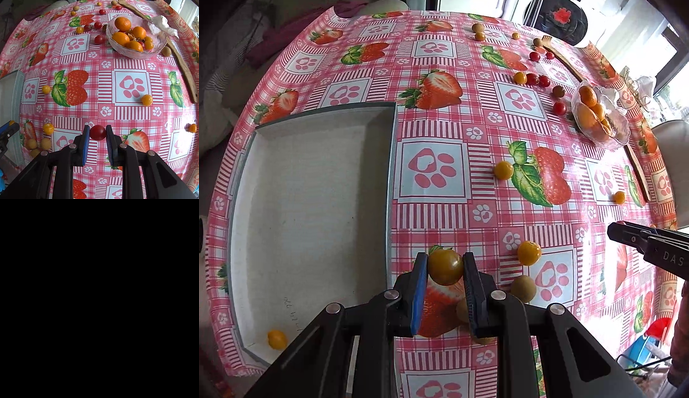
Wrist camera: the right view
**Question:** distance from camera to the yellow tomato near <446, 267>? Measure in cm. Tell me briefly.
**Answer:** The yellow tomato near <446, 267> sits 10.6 centimetres from the camera.

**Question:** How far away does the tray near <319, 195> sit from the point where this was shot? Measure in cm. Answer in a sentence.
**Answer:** The z-distance from the camera to the tray near <319, 195> is 16.9 centimetres.

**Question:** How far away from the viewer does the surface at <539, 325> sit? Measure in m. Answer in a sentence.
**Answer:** The z-distance from the camera to the surface at <539, 325> is 0.060 metres.

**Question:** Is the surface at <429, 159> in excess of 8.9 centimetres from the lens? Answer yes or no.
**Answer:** Yes.

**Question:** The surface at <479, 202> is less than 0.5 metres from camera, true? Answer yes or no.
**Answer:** Yes.

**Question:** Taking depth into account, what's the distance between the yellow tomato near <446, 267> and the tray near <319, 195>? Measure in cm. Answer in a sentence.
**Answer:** The real-world distance between the yellow tomato near <446, 267> and the tray near <319, 195> is approximately 15.0 centimetres.

